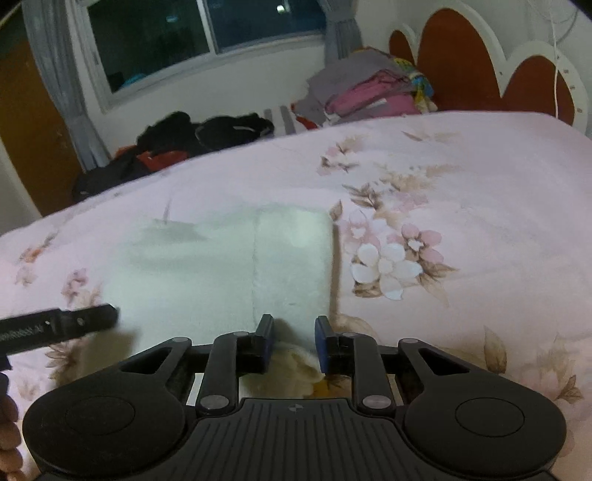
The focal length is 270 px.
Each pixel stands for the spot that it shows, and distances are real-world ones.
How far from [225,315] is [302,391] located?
0.205ft

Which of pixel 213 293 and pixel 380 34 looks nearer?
pixel 213 293

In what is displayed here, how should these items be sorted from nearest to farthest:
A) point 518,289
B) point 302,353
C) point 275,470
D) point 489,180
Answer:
point 275,470 < point 302,353 < point 518,289 < point 489,180

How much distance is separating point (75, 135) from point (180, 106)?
80.2 cm

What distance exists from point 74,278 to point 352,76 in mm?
1330

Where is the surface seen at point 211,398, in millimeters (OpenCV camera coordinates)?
(-19, 35, 56)

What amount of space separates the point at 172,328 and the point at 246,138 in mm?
1091

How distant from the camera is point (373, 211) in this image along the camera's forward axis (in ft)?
0.860

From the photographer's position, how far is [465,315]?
165mm

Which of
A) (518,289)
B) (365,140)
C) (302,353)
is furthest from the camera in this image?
(365,140)

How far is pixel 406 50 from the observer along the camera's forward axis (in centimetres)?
113.1

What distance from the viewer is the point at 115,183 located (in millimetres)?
942

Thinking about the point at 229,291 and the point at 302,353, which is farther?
the point at 229,291

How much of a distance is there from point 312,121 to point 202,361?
1.326 meters

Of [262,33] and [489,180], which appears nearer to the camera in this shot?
[489,180]

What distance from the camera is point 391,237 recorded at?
0.769 ft

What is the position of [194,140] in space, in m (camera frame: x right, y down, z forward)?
(-0.443, -0.500, 1.089)

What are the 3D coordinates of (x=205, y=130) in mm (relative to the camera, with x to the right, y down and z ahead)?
(-384, -528, 1062)

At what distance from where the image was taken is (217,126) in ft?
3.469

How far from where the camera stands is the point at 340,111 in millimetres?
1066

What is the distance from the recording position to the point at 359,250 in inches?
9.20

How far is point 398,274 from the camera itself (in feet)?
0.680

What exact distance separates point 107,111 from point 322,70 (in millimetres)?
1475
